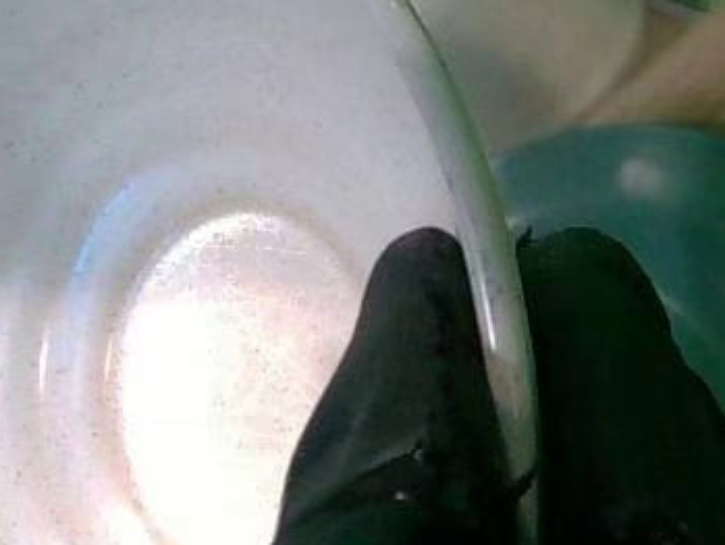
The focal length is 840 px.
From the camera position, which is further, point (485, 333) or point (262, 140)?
point (262, 140)

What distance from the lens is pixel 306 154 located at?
130 millimetres

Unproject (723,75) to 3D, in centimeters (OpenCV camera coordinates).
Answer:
(11.9, -6.4, 26.4)

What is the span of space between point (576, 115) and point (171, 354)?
0.699 feet

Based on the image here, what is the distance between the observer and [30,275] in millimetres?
169

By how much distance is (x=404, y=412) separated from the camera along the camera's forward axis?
0.211 feet

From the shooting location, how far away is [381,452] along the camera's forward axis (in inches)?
2.47

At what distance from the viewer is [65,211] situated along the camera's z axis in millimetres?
163

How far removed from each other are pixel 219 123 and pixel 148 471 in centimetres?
6.6

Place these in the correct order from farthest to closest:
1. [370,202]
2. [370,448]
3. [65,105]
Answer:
[65,105], [370,202], [370,448]

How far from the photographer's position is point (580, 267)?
76 millimetres

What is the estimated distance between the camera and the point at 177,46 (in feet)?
0.44

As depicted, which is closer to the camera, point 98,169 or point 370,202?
point 370,202

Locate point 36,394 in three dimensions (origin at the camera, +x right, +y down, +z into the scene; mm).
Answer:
(-63, 23, 172)

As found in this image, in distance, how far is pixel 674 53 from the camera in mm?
276

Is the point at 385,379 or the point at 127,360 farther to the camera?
the point at 127,360

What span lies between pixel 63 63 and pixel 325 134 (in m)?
0.05

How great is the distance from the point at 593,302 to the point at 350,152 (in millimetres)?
57

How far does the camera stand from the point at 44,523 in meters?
0.17

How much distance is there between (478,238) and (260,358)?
0.264 feet

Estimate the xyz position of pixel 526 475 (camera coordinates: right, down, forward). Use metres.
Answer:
(0.013, 0.015, 0.066)

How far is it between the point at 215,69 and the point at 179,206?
0.03 m

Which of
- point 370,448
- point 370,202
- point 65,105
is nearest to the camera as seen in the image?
point 370,448
